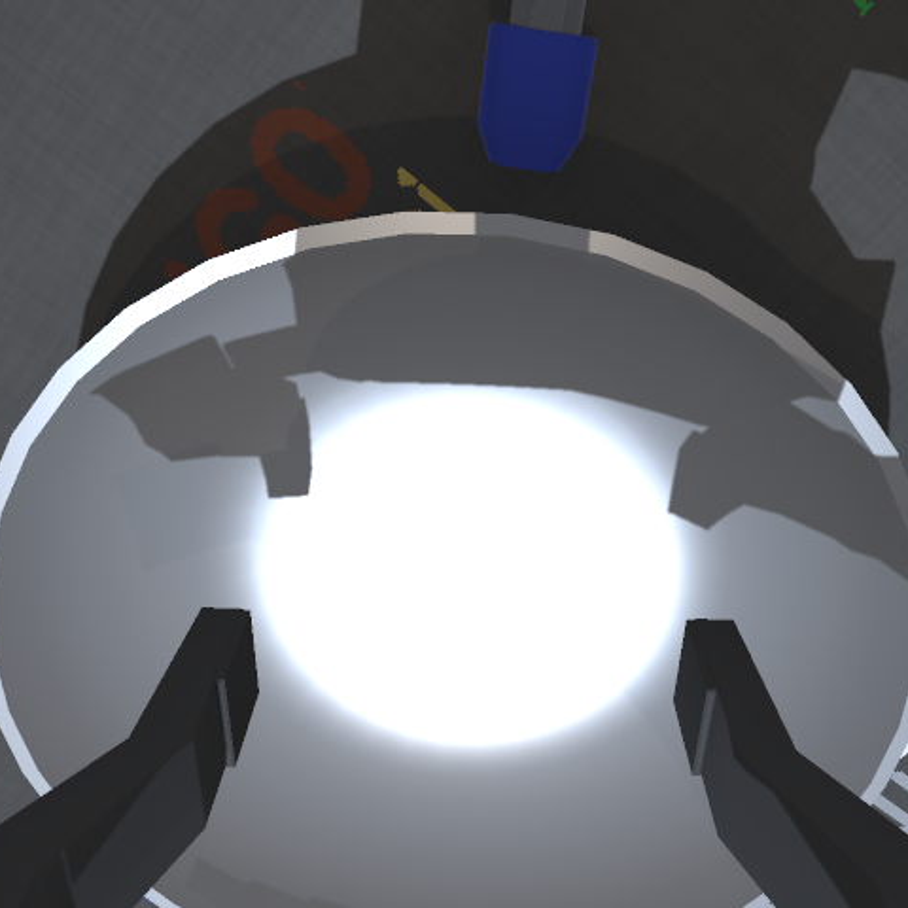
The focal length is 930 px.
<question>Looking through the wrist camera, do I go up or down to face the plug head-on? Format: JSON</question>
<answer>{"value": "up"}</answer>
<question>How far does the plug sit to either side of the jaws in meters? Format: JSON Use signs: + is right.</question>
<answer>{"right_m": 0.012}</answer>
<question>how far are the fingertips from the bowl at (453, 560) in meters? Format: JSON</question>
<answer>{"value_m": 0.042}</answer>
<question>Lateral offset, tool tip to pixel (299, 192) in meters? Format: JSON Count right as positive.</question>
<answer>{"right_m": -0.031}</answer>
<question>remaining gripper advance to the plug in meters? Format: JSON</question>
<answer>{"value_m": 0.036}</answer>
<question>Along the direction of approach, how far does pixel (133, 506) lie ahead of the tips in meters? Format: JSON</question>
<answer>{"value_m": 0.026}</answer>
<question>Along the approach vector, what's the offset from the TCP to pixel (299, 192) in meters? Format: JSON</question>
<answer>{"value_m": 0.048}</answer>
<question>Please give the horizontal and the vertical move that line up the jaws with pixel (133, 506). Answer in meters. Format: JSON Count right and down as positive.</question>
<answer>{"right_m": -0.064, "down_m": -0.015}</answer>
